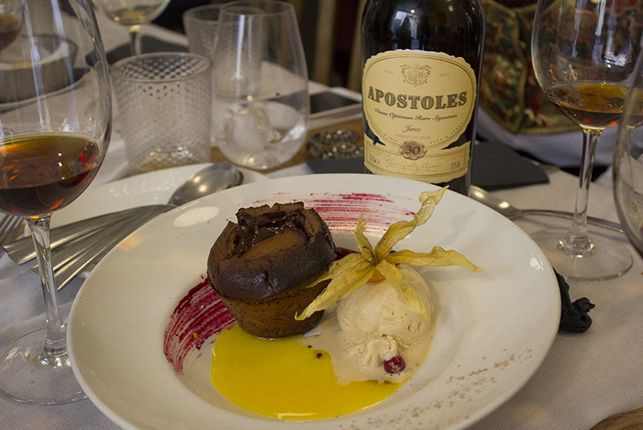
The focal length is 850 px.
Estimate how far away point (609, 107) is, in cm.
49.1
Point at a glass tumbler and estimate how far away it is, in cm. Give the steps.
Position in the image: (163, 110)
Endpoints: (158, 52), (167, 167)
Apparent size = sqrt((167 - 158)**2 + (167 - 52)**2) = 115 px
True size ~ 9.0 cm
Distance = focal length * true size / apparent size = 850 * 9.0 / 115 = 66.5 cm
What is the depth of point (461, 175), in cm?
56.5
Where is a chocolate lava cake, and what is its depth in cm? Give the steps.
Position in the image: (271, 267)
Endpoints: (254, 335), (289, 203)
Apparent size = sqrt((289 - 254)**2 + (335 - 203)**2) = 137 px
True size ~ 7.2 cm
Distance = focal length * true size / apparent size = 850 * 7.2 / 137 = 44.7 cm
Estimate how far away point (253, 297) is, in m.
0.443
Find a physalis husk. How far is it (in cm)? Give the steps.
Position in the image: (384, 261)
Endpoints: (295, 317), (446, 187)
Apparent size = sqrt((446 - 295)**2 + (317 - 187)**2) = 199 px
True size ~ 10.6 cm
Distance = focal length * true size / apparent size = 850 * 10.6 / 199 = 45.3 cm
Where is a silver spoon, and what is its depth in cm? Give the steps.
Position in the image: (519, 213)
Endpoints: (468, 196), (623, 231)
Apparent size = sqrt((623 - 468)**2 + (231 - 196)**2) = 159 px
True size ~ 10.9 cm
Distance = focal length * true size / apparent size = 850 * 10.9 / 159 = 58.3 cm
